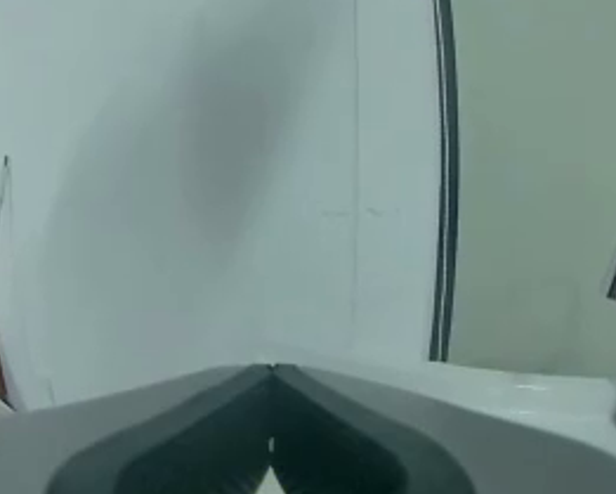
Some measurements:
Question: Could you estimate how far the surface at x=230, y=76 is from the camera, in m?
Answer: Looks like 0.515 metres.

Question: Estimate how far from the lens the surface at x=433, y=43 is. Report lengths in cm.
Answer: 41.0 centimetres, roughly.

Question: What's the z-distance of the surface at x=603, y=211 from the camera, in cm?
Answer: Looks like 47.7 centimetres.

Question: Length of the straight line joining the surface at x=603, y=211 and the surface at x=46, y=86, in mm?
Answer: It comes to 1256 millimetres.

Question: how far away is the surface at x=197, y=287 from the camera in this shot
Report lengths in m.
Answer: 0.599 metres or so.

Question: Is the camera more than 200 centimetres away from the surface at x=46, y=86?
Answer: Nope.

